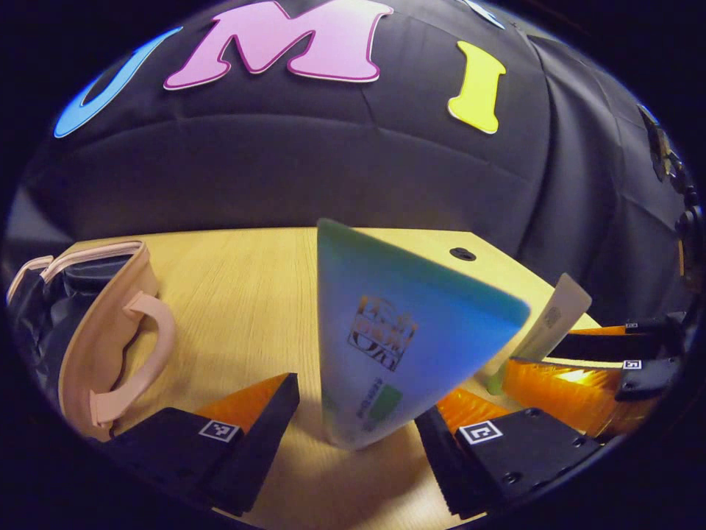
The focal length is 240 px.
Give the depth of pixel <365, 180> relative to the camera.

Approximately 15.7 inches.

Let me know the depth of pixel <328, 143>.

That's 13.2 inches.

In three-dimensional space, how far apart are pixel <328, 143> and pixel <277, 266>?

About 9.4 inches apart.

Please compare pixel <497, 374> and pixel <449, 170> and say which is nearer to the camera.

Pixel <497, 374> sits closer.

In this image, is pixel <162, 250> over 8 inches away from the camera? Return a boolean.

true

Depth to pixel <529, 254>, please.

Approximately 22.8 inches.

